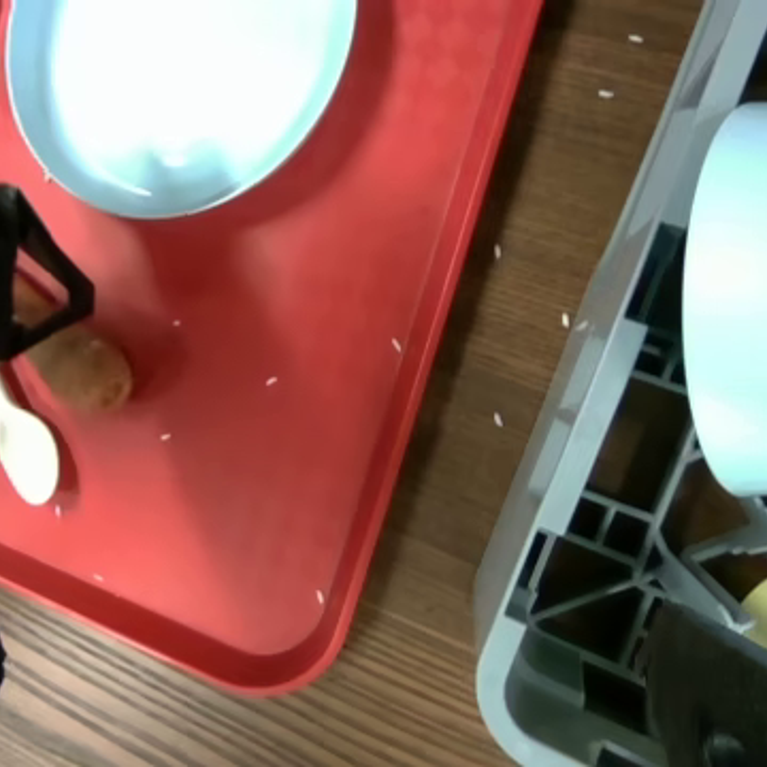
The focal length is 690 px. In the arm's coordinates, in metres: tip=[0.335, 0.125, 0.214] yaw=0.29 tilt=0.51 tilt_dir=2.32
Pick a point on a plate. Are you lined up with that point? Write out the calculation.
Plate: pixel (169, 88)
Going straight down, the gripper lands at: (439, 474)
Error right in the picture ≈ -0.132 m
Error up in the picture ≈ 0.189 m
Picture right, in the arm's axes = (cos(yaw), sin(yaw)) = (cos(0.29), sin(0.29)) = (0.958, 0.286)
Picture up, in the arm's axes = (-sin(yaw), cos(yaw)) = (-0.286, 0.958)
Move = error right × picture right + error up × picture up = -0.132 × (0.958, 0.286) + 0.189 × (-0.286, 0.958) = (-0.181, 0.143) m
Goal = tip + move = (0.335, 0.125) + (-0.181, 0.143) = (0.154, 0.268) m
Length of the move = √((-0.181)² + 0.143²) = 0.231 m
Lined up (within 0.02 m)? 0.231 ≥ 0.02, so no
